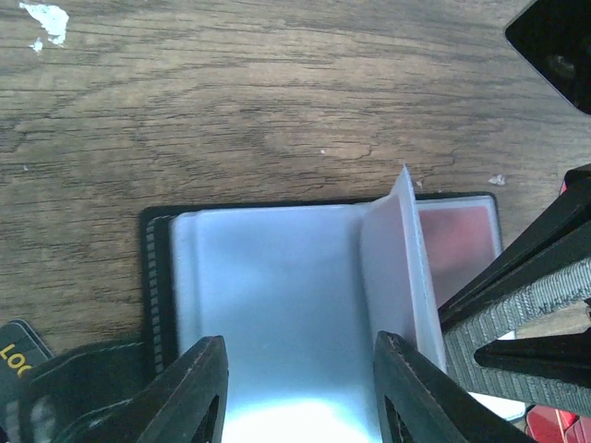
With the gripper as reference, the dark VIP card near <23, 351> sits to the left.
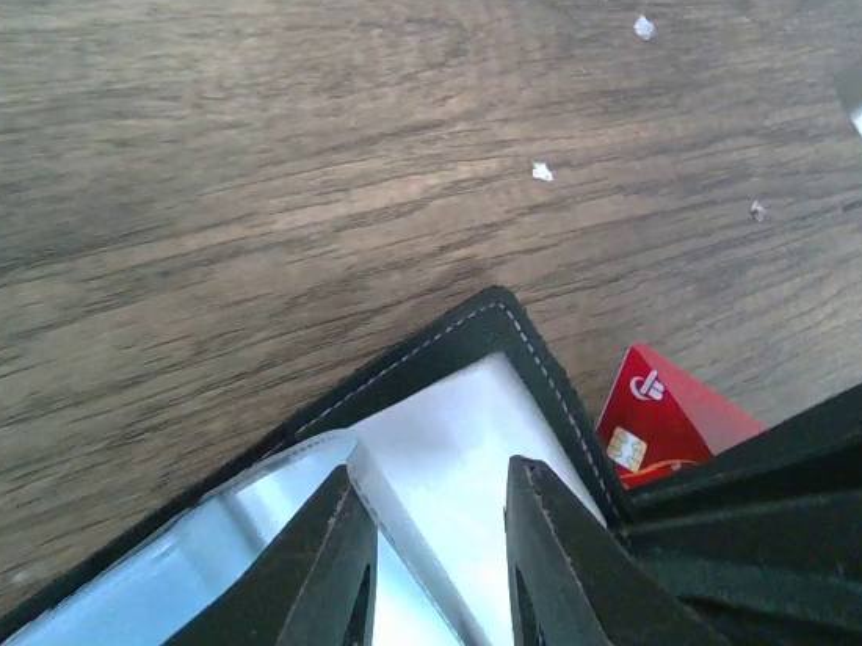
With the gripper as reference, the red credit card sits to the right.
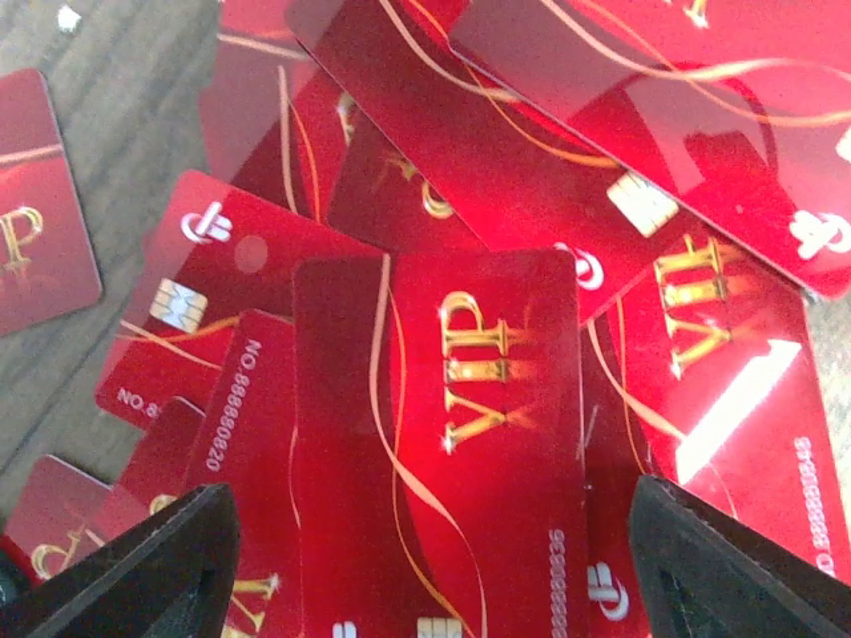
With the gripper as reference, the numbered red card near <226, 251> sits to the left.
